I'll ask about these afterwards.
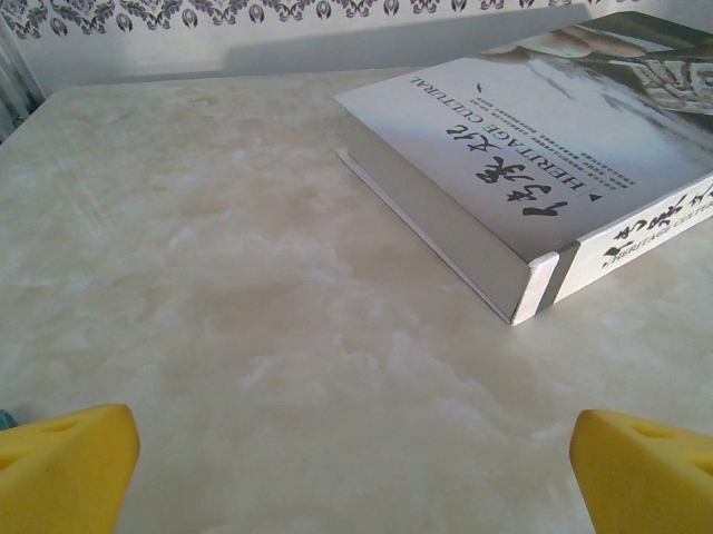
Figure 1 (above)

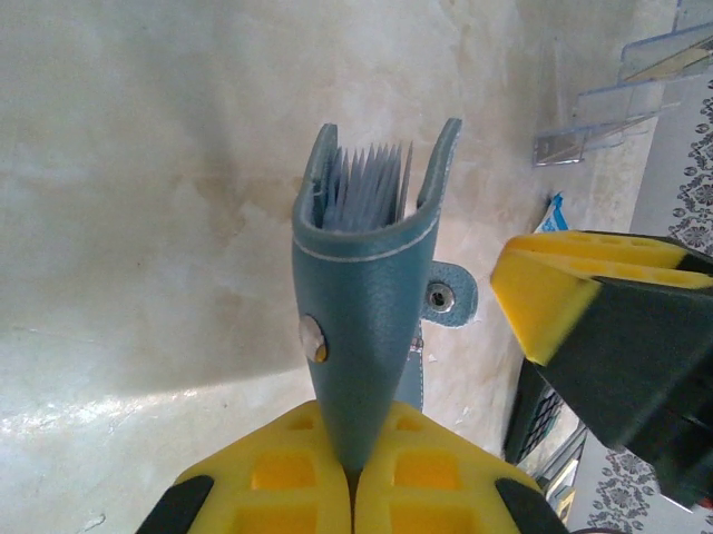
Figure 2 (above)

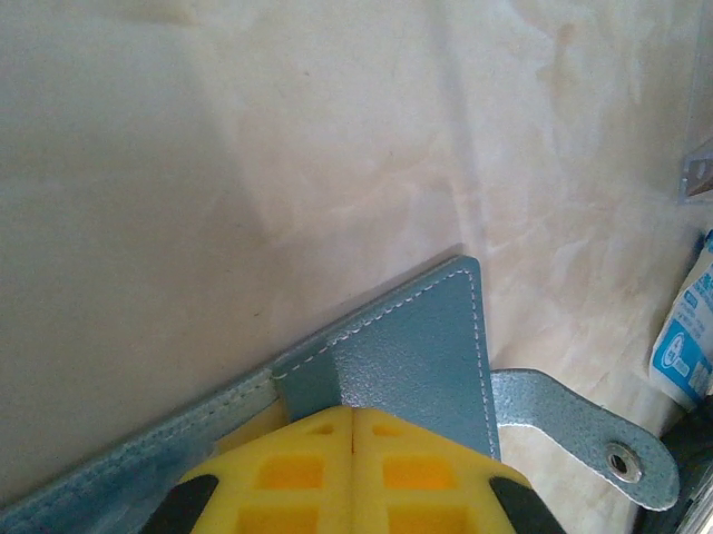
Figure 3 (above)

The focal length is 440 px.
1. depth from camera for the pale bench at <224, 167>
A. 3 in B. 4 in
A
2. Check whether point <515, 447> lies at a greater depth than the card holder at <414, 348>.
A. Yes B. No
A
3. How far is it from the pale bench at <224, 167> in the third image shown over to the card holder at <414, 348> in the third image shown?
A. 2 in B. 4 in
A
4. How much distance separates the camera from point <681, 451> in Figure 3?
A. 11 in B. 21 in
A
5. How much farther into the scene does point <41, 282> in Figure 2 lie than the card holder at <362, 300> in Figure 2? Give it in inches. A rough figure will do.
2 in.
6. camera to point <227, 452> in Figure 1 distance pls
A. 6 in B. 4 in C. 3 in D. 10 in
A
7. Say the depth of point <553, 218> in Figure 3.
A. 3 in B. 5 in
B
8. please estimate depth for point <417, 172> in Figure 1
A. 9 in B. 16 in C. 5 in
A
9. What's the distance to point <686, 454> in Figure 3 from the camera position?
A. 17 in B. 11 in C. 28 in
B
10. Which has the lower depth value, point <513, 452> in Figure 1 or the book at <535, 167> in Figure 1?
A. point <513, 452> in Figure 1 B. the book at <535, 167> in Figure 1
A
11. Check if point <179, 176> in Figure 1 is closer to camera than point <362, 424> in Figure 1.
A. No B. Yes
A
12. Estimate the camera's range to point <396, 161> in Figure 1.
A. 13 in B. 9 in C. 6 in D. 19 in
B
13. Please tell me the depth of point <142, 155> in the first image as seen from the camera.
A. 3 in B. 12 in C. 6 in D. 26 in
B
